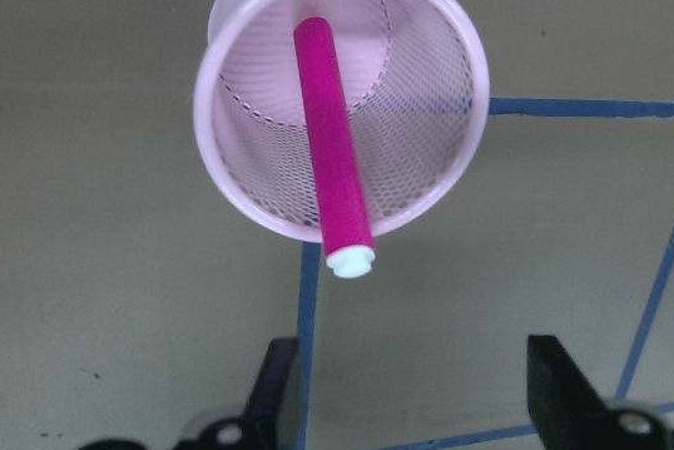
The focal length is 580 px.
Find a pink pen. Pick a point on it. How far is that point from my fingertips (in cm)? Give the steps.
Where the fingertips would meet: pixel (412, 365), depth ≈ 16.0 cm
Pink pen: pixel (348, 243), depth ≈ 15.1 cm
Ahead = object depth − fingertip depth = 15.1 − 16.0 = -0.9 cm
Right of the fingertips ≈ -1.7 cm
Down from the fingertips ≈ -3.5 cm
Distance = √(ahead² + right² + down²) = √((-0.9)² + (-1.7)² + (-3.5)²) = 4.0 cm
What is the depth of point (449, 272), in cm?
33.8
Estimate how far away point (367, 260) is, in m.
0.154
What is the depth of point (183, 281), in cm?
29.6
